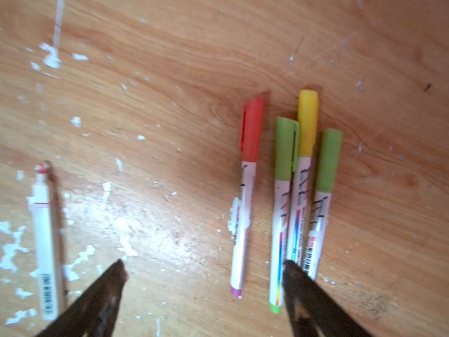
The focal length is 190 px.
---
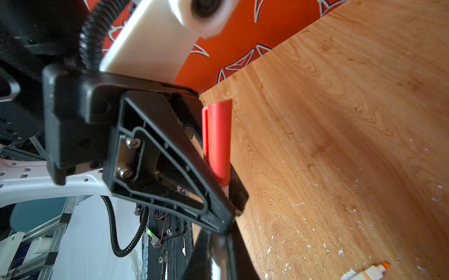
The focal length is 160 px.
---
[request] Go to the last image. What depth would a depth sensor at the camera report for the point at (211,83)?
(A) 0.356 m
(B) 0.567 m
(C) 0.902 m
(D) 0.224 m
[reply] (B) 0.567 m
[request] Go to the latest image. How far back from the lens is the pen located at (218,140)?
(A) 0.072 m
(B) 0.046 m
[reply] (A) 0.072 m
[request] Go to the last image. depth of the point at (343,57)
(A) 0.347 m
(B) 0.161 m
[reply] (A) 0.347 m
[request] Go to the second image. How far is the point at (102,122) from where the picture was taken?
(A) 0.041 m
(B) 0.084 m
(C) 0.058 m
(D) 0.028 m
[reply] (B) 0.084 m
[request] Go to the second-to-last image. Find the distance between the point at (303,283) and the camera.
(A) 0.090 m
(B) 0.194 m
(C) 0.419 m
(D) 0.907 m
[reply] (A) 0.090 m
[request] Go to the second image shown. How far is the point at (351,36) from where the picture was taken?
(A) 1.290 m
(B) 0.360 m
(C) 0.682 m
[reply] (B) 0.360 m
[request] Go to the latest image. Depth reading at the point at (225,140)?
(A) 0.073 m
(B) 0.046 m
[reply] (A) 0.073 m
